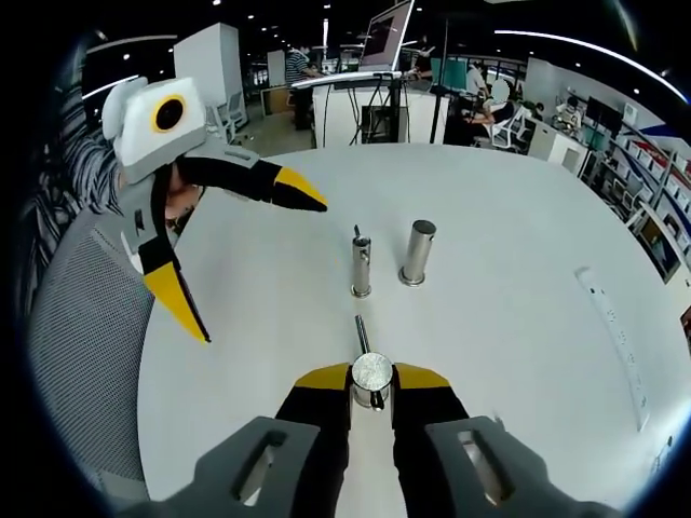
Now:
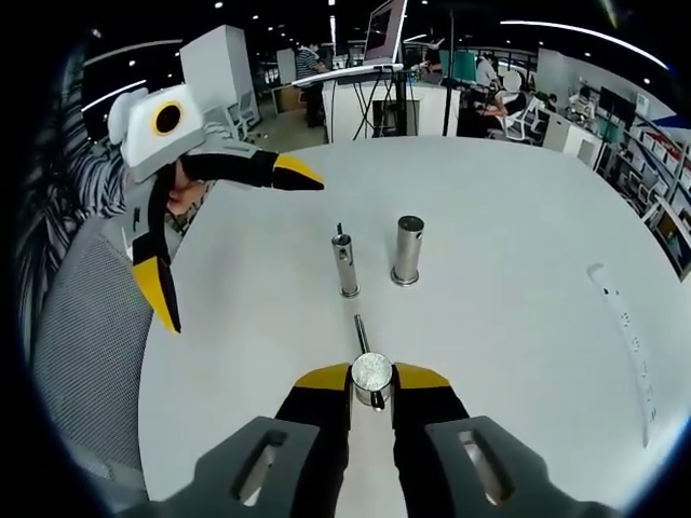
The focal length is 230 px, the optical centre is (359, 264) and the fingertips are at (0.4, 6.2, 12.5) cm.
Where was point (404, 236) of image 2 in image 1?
[417, 239]
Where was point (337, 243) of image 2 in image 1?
[357, 244]
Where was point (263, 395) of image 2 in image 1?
[266, 395]
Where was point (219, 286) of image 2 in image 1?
[222, 288]
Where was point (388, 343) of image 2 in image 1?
[390, 343]
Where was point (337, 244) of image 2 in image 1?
[357, 245]
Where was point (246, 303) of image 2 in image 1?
[253, 305]
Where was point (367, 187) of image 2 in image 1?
[367, 192]
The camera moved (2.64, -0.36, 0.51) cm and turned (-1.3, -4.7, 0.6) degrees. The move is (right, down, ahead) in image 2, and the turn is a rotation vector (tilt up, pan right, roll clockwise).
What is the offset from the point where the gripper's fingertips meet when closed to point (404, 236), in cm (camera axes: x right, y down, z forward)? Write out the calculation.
Same point in image 1: (417, 239)
Lens distortion: small
Corrected for the turn = (417, 239) rotated by (1.3, 4.7, -0.6) degrees = (437, 232)
Shift in x = 437 - 404 = 33 px
Pixels from centre = 437 - 359 = 78 px
Depth = (focal length * move right - pixels from centre * move ahead) / shift = (230 * 2.64 - 78 * 0.51) / 33 = (607.2 - 39.78) / 33 = 567.42 / 33 = 17.2 cm
Right of the camera = (x - centre x) * depth / focal length = (404 - 359) * 17.2 / 230 = 3.4 cm
Down from the camera = (y - centre y) * depth / focal length = (236 - 264) * 17.2 / 230 = -2.1 cm
Offset = (right, down, depth) - fingertips = (3.4, -2.1, 17.2) - (0.4, 6.2, 12.5) = (3.0, -8.3, 4.7) cm
If I closed now, would that point be between the fingertips? no
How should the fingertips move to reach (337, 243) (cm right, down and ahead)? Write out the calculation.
Same point in image 1: (357, 244)
Lens distortion: small
Corrected for the turn = (357, 244) rotated by (1.3, 4.7, -0.6) degrees = (376, 239)
Shift in x = 376 - 337 = 39 px
Pixels from centre = 376 - 359 = 17 px
Depth = (focal length * move right - pixels from centre * move ahead) / shift = (230 * 2.64 - 17 * 0.51) / 39 = (607.2 - 8.67) / 39 = 598.53 / 39 = 15.3 cm
Right of the camera = (x - centre x) * depth / focal length = (337 - 359) * 15.3 / 230 = -1.5 cm
Down from the camera = (y - centre y) * depth / focal length = (243 - 264) * 15.3 / 230 = -1.4 cm
Offset = (right, down, depth) - fingertips = (-1.5, -1.4, 15.3) - (0.4, 6.2, 12.5) = (-1.9, -7.6, 2.8) cm
If I closed now, would that point be between the fingertips? no
